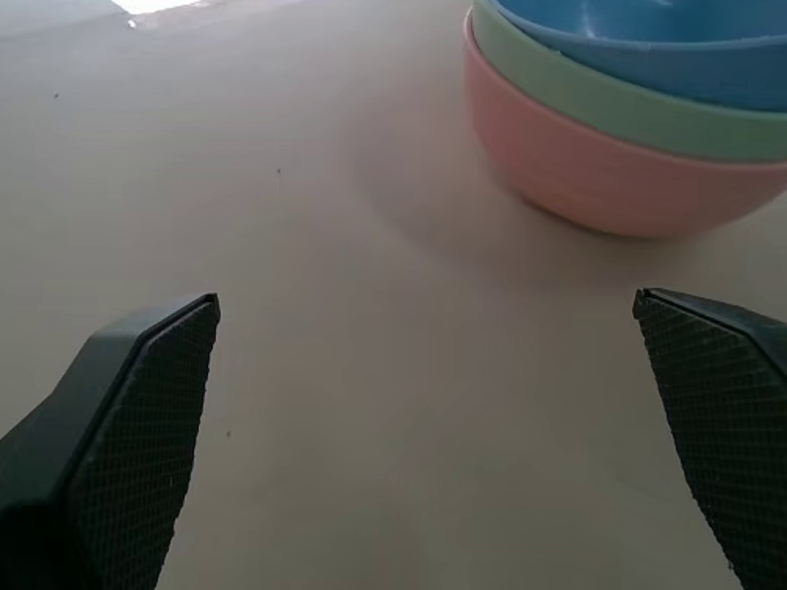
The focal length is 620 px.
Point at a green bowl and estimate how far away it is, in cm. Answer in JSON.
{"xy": [631, 113], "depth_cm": 17.4}
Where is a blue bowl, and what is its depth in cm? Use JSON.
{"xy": [682, 19], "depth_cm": 24.7}
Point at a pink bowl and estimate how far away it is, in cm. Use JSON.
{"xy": [614, 185], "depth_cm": 19.2}
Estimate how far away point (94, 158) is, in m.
0.23
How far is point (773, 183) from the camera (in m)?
0.18
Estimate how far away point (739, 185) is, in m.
0.18
